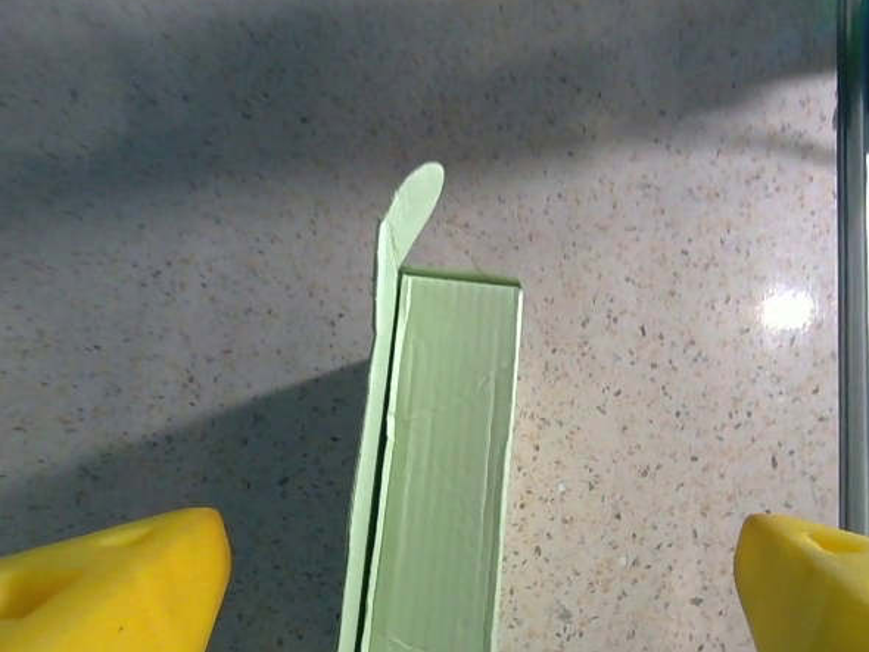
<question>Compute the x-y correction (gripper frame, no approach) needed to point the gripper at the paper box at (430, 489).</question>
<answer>Left 1.4 centimeters, down 3.9 centimeters</answer>
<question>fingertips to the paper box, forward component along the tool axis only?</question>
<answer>Around 5.6 centimeters</answer>
